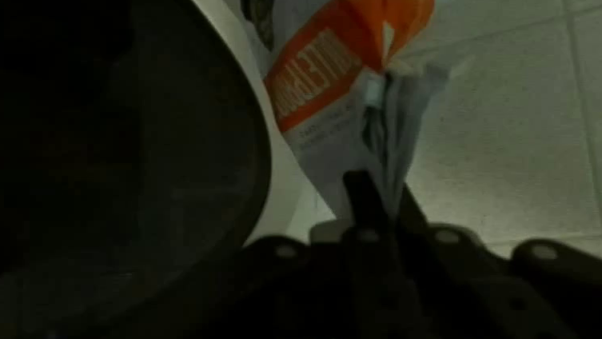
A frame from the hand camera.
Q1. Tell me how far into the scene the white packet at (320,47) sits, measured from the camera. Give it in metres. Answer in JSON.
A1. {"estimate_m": 0.153}

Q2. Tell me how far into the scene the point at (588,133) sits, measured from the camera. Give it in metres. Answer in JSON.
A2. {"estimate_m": 0.287}

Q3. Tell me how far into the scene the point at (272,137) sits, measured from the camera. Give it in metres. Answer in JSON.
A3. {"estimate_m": 0.292}

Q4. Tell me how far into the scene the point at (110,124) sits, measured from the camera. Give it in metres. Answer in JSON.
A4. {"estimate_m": 0.210}

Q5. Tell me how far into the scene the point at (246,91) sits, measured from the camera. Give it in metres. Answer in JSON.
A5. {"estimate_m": 0.277}

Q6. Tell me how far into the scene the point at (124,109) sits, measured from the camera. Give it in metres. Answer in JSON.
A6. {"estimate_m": 0.216}

